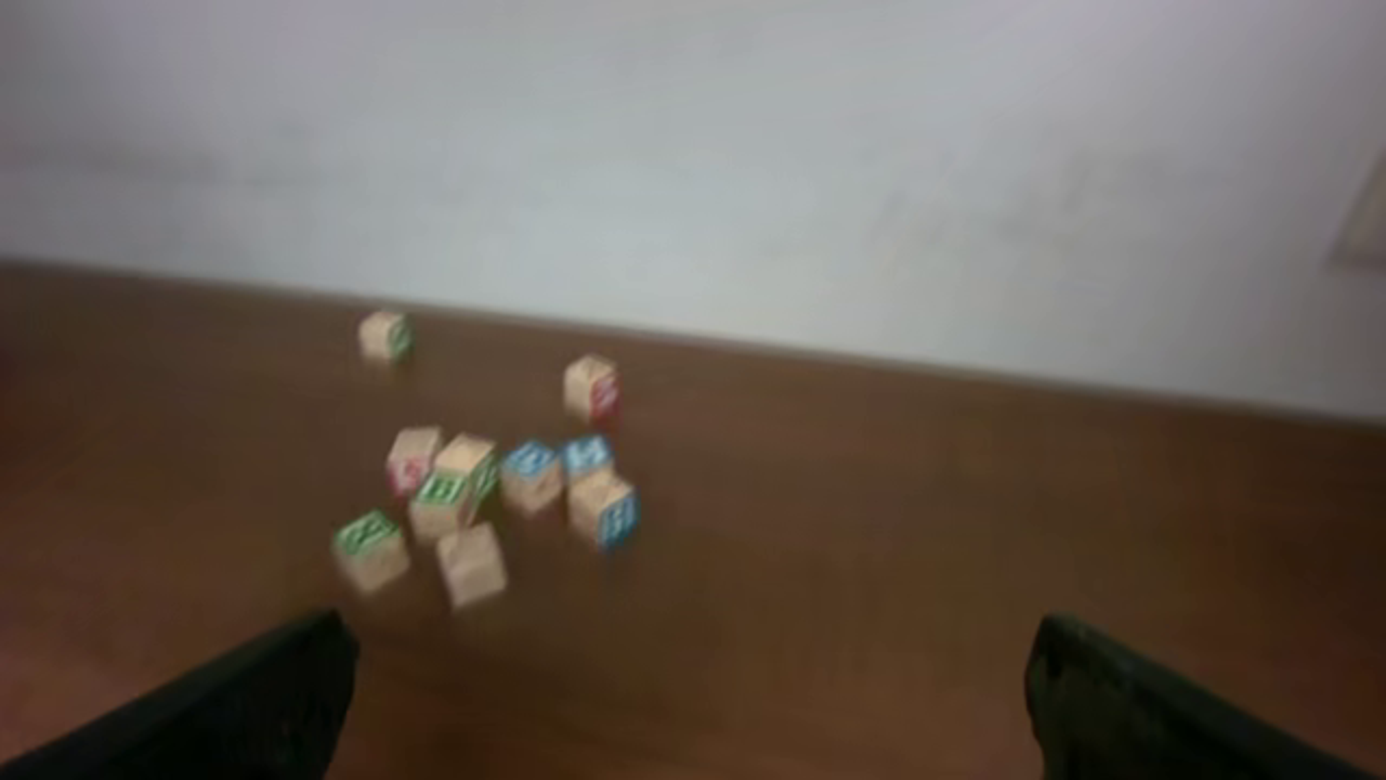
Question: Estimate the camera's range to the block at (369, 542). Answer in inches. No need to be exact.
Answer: The block at (369, 542) sits 16 inches from the camera.

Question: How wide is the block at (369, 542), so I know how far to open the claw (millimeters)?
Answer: The physical width of the block at (369, 542) comes out to 40 millimeters.

